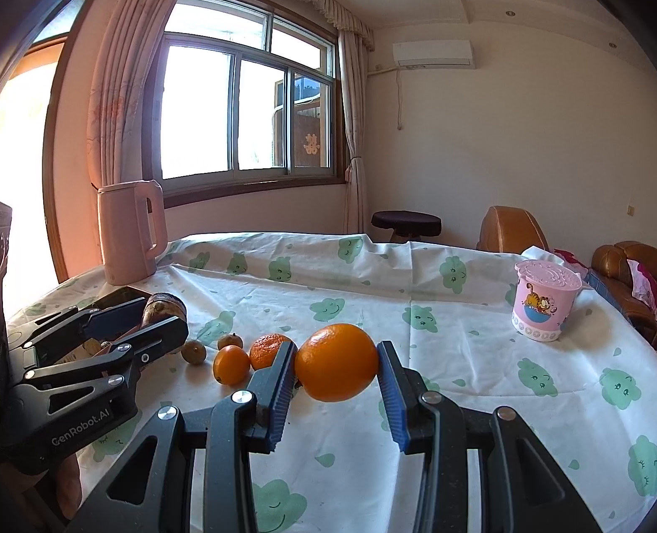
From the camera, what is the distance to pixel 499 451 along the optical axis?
45 mm

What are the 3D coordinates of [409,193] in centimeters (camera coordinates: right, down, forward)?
(77.3, -71.0, 232.7)

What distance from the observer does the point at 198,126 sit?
120.0 cm

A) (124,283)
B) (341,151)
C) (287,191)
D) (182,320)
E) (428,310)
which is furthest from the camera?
(341,151)

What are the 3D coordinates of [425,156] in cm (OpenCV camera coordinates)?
(89.8, -104.7, 213.9)

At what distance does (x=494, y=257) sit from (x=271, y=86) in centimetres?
192.1

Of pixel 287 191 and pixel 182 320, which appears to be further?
pixel 287 191

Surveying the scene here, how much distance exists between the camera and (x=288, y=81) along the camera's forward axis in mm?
1592

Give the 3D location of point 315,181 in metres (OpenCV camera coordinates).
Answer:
(-0.107, -0.696, 2.014)

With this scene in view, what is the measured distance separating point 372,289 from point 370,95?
2.587 m

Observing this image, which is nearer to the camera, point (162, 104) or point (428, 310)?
point (428, 310)

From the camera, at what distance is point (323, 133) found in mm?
2147

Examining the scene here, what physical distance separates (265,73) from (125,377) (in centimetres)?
205.5

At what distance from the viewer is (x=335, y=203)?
227.7cm

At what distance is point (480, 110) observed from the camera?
1697 mm

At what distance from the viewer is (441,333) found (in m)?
0.278

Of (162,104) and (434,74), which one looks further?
(434,74)

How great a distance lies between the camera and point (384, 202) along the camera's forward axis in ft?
8.131

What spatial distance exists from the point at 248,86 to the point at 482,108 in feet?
6.371

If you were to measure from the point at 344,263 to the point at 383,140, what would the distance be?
232.9cm

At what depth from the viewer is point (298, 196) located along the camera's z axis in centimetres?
188.4

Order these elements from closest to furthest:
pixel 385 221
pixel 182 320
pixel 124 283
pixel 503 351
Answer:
pixel 182 320 < pixel 503 351 < pixel 124 283 < pixel 385 221

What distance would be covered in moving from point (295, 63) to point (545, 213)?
244.7 cm
